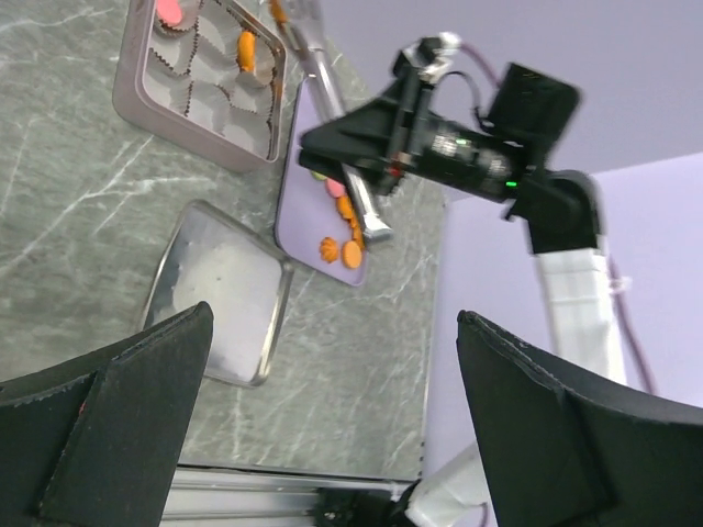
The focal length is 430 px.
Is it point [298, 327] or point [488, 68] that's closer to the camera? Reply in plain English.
Point [298, 327] is closer.
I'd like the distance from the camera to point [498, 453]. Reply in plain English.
Maybe 11 cm.
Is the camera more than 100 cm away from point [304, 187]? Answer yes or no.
No
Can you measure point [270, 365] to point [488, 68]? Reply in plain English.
Roughly 62 cm in a straight line.
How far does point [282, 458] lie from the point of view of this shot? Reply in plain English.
Maybe 58 cm.
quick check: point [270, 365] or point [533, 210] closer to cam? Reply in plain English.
Closer: point [533, 210]
